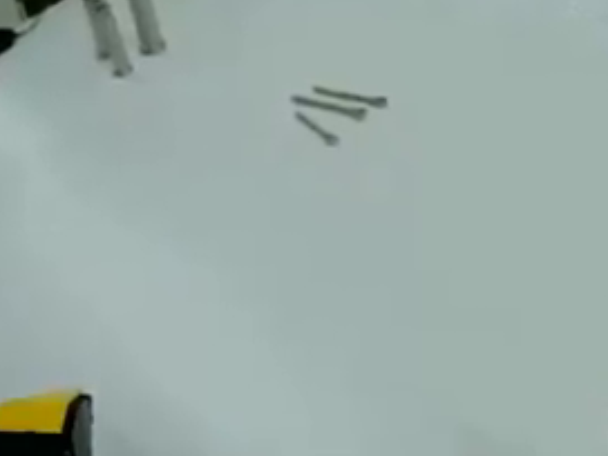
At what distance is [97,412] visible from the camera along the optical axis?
17.5 centimetres

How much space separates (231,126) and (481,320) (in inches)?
7.57

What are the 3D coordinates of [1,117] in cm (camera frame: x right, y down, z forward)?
(-28.0, -9.5, 36.2)

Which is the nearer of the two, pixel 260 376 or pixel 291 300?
pixel 260 376

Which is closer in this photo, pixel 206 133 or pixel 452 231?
pixel 452 231

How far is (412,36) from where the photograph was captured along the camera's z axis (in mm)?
349

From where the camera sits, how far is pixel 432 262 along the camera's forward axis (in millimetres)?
205

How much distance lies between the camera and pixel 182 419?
0.171 metres

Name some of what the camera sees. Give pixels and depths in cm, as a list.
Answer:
- cotter pins (336, 108): 29.2 cm

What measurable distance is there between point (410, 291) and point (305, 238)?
57 mm

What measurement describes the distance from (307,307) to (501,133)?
156mm

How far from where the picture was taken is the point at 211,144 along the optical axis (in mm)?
283

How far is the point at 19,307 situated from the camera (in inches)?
8.53

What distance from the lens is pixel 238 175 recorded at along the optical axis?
261 millimetres

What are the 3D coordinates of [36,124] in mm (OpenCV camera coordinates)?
(-222, -81, 340)

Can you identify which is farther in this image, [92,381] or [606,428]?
[92,381]

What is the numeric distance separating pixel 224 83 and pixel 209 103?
27 mm

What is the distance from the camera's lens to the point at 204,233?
23.6cm
